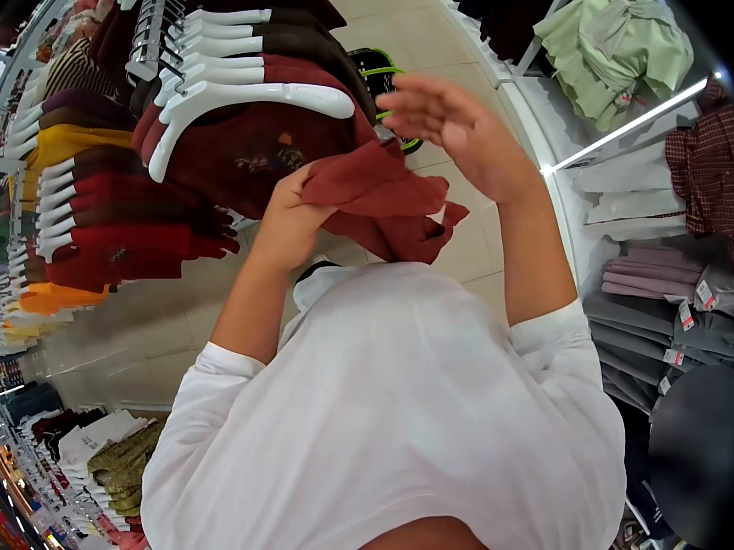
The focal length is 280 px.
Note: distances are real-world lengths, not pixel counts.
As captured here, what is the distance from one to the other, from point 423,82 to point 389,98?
37 mm

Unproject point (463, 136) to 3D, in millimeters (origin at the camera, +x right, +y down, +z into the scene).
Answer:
(68, -96, 170)

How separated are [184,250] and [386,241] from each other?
25.28 inches

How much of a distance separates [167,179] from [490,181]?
2.083 ft

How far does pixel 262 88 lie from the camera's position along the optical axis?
0.949 feet

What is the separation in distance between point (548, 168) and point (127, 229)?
1.640m

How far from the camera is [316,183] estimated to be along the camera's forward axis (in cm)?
20.7

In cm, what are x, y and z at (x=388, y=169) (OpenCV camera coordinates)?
(1.7, -7.7, 19.5)

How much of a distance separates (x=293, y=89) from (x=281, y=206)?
197 mm

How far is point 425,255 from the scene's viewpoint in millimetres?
494

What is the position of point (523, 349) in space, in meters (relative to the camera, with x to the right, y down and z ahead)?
(0.180, 0.082, 0.279)

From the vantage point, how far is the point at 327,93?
0.318 m

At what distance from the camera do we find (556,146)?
99.6 cm

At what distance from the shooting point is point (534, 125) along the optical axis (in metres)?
1.033

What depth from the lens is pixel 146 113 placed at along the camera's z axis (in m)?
0.303

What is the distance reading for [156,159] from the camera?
0.343 m

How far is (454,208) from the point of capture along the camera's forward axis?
67.2 cm
